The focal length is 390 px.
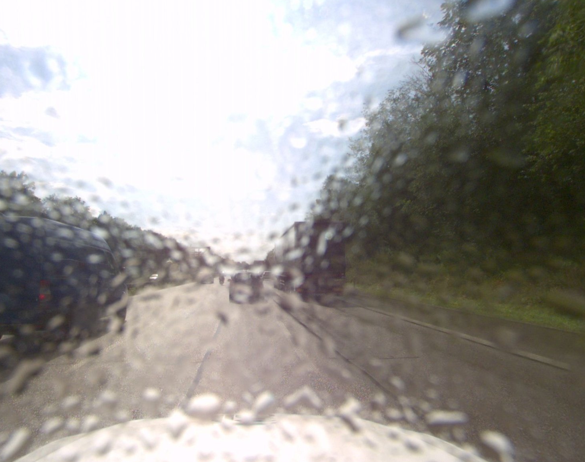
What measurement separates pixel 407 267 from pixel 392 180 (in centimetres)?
899

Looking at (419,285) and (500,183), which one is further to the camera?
(419,285)

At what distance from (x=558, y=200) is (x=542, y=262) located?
3.28m

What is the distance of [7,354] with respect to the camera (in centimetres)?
582

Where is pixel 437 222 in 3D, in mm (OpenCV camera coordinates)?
(10042, -471, 29656)

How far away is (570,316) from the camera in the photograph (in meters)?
13.1

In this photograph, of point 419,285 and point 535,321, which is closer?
point 535,321

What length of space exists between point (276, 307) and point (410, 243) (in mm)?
24356

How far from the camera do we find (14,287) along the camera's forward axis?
5996 millimetres

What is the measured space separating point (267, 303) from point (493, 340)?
10.5 meters

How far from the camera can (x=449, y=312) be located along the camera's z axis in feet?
45.2

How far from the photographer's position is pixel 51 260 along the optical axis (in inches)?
273

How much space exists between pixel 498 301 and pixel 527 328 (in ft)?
27.1

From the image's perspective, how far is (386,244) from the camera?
44544 mm

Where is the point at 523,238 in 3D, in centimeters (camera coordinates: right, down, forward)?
(1184, 50, 2230)

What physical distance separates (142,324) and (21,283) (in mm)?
4718

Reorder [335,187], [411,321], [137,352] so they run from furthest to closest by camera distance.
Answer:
[335,187], [411,321], [137,352]

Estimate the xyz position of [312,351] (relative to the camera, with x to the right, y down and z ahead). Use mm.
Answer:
(336, 2237, 7189)

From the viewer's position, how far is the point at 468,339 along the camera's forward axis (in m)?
8.57

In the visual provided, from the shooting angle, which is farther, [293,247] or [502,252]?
[502,252]

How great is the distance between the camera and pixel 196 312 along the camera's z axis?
1353 cm

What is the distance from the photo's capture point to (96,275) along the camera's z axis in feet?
30.2

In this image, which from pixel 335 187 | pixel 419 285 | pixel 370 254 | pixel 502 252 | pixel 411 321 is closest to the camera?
pixel 411 321
